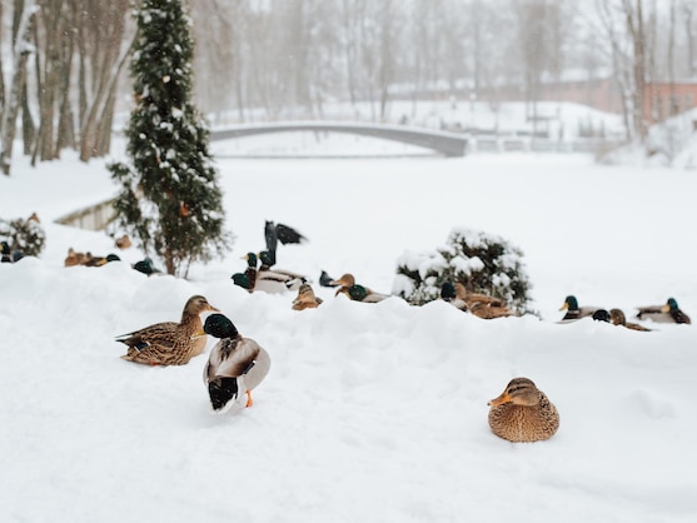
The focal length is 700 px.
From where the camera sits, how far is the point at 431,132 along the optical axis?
5392 cm

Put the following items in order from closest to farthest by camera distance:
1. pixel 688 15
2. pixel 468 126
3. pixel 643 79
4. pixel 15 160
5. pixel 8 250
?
pixel 8 250 → pixel 15 160 → pixel 643 79 → pixel 688 15 → pixel 468 126

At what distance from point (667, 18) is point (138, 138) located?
260 feet

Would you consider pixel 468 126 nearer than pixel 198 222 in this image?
No

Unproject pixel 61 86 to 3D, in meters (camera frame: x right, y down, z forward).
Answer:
(-10.19, -6.21, 24.81)

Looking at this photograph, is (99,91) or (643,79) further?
(643,79)

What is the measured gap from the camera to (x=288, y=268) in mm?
12684

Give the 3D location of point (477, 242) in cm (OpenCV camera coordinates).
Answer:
(156, -24, 852)

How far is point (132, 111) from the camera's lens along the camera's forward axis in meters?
10.5

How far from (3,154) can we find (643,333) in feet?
60.8

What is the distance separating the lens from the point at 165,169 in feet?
34.0

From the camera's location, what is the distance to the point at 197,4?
2302 centimetres

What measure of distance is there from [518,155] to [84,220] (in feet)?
128

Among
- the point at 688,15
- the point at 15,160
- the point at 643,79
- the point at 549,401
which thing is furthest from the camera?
the point at 688,15

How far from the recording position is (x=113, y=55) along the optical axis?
23737mm

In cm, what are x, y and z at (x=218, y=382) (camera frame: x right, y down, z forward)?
(-76, 70, 408)

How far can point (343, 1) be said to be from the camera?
68312mm

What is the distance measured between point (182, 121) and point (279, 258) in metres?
4.17

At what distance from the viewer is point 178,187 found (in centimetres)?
1050

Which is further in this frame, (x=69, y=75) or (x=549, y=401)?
(x=69, y=75)

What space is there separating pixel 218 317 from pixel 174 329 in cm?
104

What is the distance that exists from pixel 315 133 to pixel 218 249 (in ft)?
178

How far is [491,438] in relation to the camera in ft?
12.9
